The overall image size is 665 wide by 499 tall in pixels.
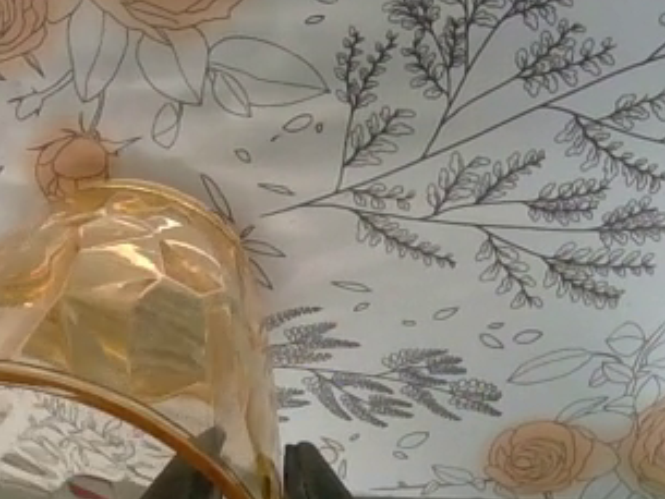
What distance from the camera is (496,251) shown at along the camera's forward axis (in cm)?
20.3

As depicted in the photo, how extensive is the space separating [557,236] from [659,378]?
50mm

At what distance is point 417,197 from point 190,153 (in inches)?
2.02

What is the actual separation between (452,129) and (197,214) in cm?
6.0

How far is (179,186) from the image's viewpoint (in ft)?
0.642

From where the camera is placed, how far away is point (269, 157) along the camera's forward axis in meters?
0.192

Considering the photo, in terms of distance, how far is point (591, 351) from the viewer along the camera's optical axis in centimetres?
21.5

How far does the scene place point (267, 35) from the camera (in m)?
0.180

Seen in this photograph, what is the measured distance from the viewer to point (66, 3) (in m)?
0.177

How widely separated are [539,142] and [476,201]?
0.060 ft

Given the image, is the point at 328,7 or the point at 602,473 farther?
the point at 602,473

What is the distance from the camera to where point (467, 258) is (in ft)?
0.668

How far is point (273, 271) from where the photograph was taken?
0.206 m

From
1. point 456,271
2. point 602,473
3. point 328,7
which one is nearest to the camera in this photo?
point 328,7

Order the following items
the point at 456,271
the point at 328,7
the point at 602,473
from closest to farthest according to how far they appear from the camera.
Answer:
the point at 328,7 < the point at 456,271 < the point at 602,473

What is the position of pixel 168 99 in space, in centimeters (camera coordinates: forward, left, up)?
(18.6, 3.5, 3.2)

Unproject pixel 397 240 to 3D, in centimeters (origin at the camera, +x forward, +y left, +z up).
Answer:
(20.1, -1.5, 0.2)

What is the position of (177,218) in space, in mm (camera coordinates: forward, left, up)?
(192, 35, 7)

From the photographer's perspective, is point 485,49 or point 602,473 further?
point 602,473

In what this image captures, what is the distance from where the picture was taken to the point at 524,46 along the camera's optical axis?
18.1cm

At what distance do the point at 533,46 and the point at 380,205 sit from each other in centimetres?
4.6

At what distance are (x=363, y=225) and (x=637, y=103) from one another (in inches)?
2.46

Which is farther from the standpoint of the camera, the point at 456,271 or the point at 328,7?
the point at 456,271
